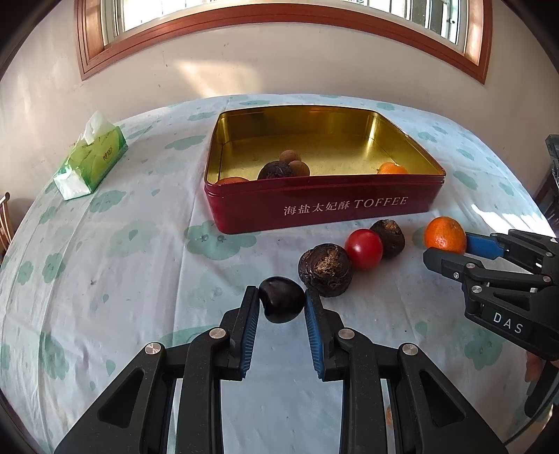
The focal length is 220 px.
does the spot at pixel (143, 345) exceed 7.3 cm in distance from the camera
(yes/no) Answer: yes
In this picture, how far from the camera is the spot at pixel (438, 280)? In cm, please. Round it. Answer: about 15 cm
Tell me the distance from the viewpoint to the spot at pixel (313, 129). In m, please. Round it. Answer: about 0.29 m
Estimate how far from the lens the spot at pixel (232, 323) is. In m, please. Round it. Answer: about 0.08 m
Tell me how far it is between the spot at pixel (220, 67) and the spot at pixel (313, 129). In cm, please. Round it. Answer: about 45 cm
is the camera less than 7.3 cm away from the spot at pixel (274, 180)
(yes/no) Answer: no
